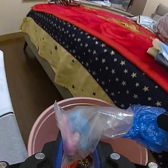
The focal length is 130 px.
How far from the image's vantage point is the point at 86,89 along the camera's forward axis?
391 mm

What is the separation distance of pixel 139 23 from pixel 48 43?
2.874 feet

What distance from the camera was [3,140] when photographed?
17.7cm

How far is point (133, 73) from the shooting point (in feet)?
0.860

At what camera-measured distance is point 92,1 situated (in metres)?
1.722

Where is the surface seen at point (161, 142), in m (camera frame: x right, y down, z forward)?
(0.089, 0.063, 0.111)

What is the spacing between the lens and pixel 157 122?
0.128 metres

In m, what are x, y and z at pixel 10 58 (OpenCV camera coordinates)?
(-0.664, -0.255, 0.996)

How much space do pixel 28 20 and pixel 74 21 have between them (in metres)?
0.619

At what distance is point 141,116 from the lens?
0.144 m

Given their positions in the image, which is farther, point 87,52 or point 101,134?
point 87,52

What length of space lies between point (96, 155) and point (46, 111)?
19.7 cm

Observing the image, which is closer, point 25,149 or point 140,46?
point 25,149

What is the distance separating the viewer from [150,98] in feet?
0.765

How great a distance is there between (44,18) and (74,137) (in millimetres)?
671

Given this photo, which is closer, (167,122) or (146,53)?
(167,122)

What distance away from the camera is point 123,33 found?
1.290ft
